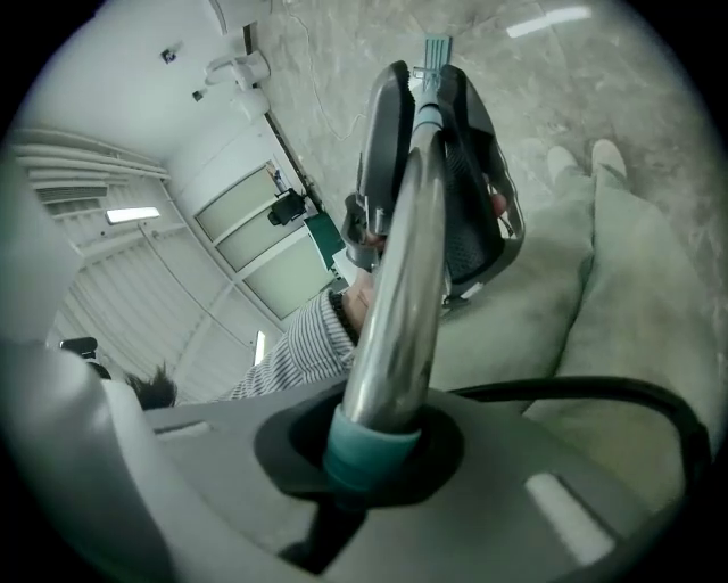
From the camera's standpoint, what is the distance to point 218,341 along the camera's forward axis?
2.324 meters

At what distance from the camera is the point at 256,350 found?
9.112 ft

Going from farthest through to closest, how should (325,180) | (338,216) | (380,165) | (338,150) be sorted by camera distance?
1. (338,216)
2. (325,180)
3. (338,150)
4. (380,165)

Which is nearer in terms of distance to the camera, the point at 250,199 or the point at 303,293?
the point at 250,199

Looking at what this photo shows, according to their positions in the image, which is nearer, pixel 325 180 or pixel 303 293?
pixel 325 180

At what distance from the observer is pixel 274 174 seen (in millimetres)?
3117

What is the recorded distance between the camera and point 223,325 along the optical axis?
2.500 metres

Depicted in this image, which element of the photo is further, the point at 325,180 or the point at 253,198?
the point at 253,198

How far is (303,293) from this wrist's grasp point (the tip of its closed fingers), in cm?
470.6

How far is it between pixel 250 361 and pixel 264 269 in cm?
218.3

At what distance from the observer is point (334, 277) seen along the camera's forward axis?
15.329ft

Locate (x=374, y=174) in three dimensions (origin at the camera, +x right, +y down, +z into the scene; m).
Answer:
(0.006, -0.068, 0.091)

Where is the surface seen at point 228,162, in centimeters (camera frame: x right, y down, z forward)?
(-290.8, -270.2, 254.7)

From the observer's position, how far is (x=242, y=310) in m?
3.463

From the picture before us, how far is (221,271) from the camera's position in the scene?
132.03 inches

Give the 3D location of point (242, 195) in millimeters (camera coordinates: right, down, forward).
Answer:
(-2719, -2098, 3054)

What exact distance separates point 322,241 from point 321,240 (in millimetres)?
34

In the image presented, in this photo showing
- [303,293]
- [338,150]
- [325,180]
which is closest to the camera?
[338,150]

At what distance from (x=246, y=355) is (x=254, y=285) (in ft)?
6.119

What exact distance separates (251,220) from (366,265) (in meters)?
4.395

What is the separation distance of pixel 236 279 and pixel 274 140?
3.298 meters

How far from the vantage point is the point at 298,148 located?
94.20 inches

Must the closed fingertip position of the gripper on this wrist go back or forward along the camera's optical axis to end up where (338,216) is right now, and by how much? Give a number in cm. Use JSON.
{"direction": "forward", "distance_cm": 290.3}

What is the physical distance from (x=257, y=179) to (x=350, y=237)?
14.571ft

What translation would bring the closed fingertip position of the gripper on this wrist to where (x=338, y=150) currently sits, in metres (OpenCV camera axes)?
(-0.265, -1.451, 1.337)

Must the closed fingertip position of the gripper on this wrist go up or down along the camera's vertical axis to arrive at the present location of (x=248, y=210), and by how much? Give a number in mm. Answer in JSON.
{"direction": "up", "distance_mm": 1853}

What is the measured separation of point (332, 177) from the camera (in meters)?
2.033
